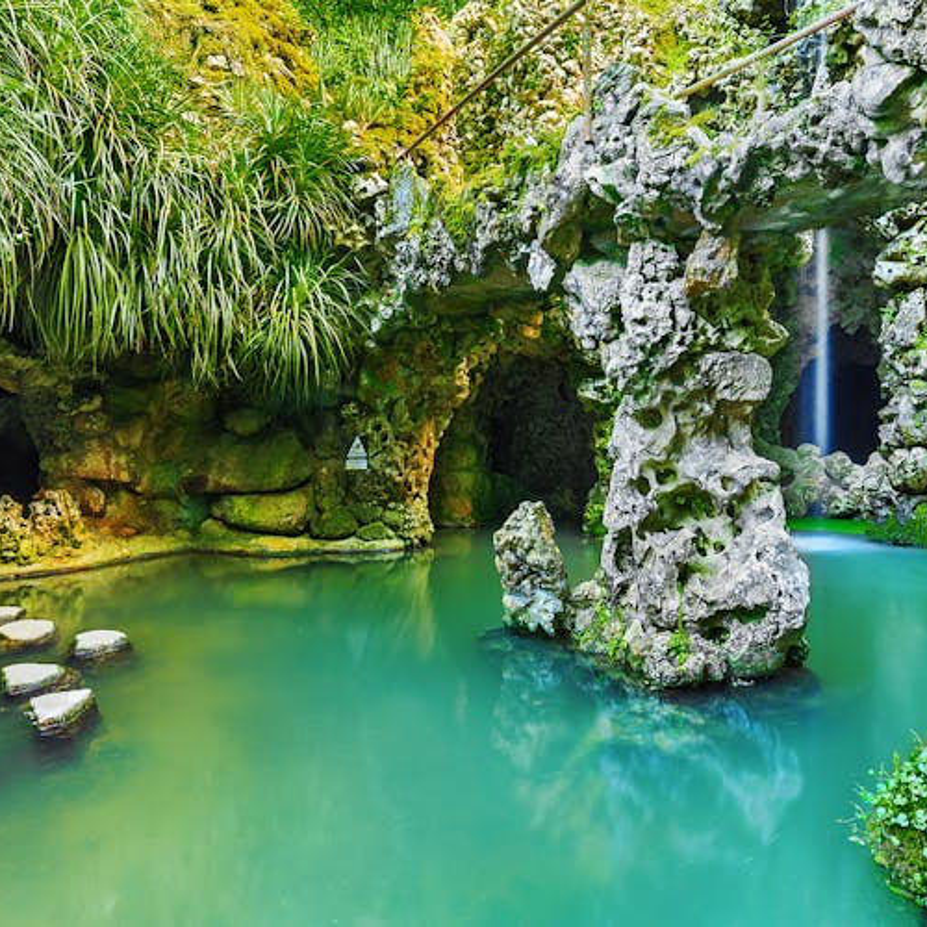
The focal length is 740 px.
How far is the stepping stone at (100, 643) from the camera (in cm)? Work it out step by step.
Edges: (71, 648), (129, 641)
Real size ~ 37.1 cm
Size in pixels = sqrt((129 - 71)**2 + (648 - 641)**2) = 58 px
Depth = focal length * real size / size in pixels = 740 * 37.1 / 58 = 473.3 cm
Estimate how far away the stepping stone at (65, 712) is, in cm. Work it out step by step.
Edges: (25, 715), (96, 703)
Real size ~ 36.0 cm
Size in pixels = sqrt((96 - 25)**2 + (715 - 703)**2) = 72 px
Depth = focal length * real size / size in pixels = 740 * 36.0 / 72 = 370.0 cm
